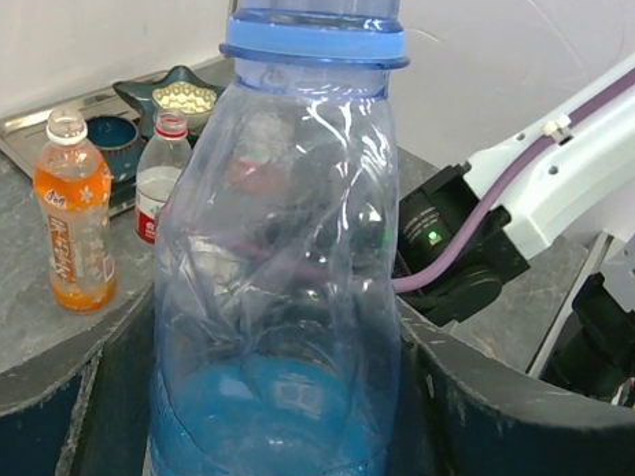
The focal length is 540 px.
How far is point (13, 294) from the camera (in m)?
0.56
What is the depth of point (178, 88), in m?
0.83
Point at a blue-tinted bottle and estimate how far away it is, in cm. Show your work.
Position in the image: (276, 351)
Edges: (155, 242), (395, 250)
Size in pixels = sqrt((395 - 155)**2 + (250 - 242)**2) = 240 px
Physical size ~ 4.8 cm
Depth = focal length * physical size / size in pixels = 540 * 4.8 / 240 = 10.8 cm
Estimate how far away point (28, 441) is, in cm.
6.4
